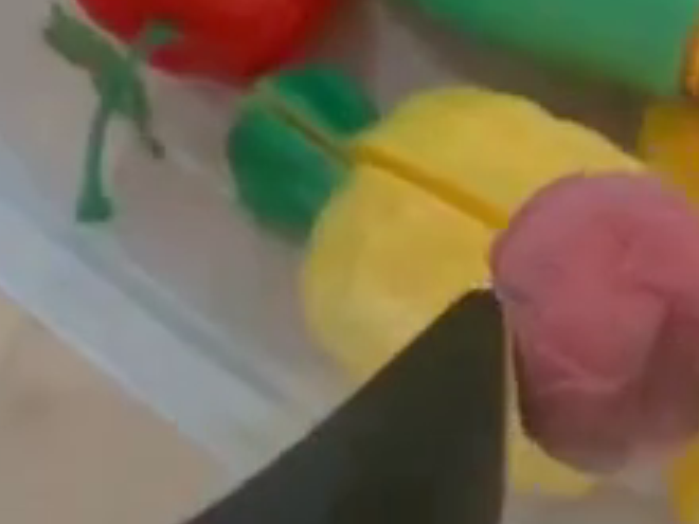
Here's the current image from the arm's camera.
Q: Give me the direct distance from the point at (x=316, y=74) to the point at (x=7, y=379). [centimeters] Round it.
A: 7 centimeters
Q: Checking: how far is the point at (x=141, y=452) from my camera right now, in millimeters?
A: 176 millimeters
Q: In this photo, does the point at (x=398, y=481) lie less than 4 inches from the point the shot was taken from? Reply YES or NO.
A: YES
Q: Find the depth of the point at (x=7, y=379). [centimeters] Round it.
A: 18 centimeters
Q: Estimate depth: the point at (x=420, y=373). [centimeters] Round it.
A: 8 centimeters
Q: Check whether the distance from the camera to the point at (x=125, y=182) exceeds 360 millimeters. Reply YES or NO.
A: NO
